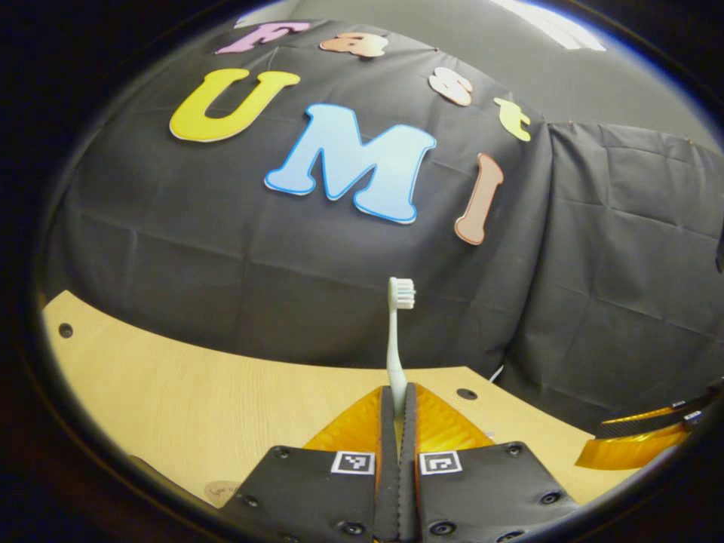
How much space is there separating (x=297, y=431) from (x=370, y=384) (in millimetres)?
236

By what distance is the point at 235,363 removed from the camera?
41.3 centimetres

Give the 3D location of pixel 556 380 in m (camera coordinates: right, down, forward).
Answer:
(0.715, 0.472, 0.593)

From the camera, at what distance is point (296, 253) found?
0.579 metres

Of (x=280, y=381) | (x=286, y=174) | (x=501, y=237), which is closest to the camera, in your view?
(x=280, y=381)

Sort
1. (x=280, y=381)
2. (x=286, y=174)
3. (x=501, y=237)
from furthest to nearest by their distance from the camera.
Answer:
(x=501, y=237) → (x=286, y=174) → (x=280, y=381)

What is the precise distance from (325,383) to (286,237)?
386 mm

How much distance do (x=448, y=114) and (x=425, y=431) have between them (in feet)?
2.978

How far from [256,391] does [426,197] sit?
26.65 inches

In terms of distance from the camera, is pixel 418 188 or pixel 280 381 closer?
pixel 280 381

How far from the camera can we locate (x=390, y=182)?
0.609 metres

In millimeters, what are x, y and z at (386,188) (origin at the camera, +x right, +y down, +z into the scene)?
(60, -254, 609)

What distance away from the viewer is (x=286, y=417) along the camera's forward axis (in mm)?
307

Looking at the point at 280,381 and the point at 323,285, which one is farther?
the point at 323,285

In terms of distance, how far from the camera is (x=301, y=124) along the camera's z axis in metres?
0.514

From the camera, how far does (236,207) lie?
513 mm

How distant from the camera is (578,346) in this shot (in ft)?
1.886

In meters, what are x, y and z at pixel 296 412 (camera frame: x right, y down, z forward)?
(-0.119, 0.262, 0.326)

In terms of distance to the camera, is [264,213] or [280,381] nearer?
[280,381]

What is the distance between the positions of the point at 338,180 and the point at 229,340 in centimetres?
54.8

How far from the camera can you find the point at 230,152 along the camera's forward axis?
0.473 meters

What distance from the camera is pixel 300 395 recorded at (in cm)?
38.0

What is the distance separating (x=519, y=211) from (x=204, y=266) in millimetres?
1051
